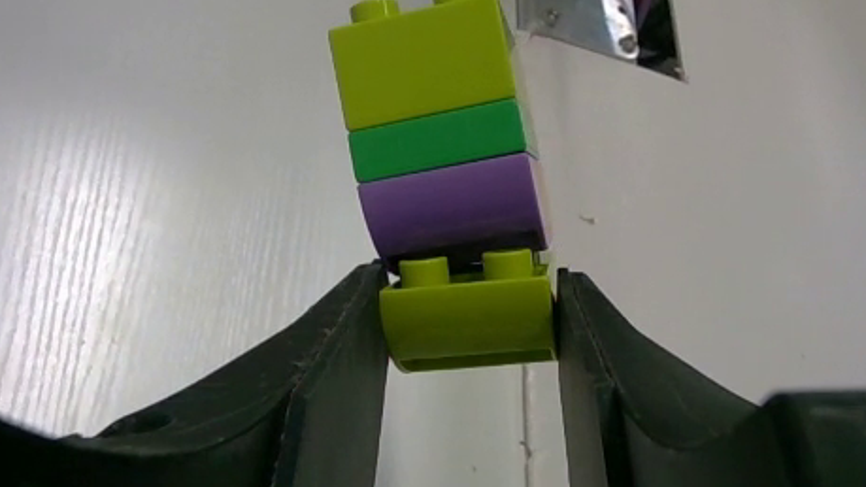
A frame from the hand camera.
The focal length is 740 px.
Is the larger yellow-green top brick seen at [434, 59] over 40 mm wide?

no

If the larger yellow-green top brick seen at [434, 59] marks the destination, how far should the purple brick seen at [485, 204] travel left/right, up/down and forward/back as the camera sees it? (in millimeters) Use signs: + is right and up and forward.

(-9, +26, -3)

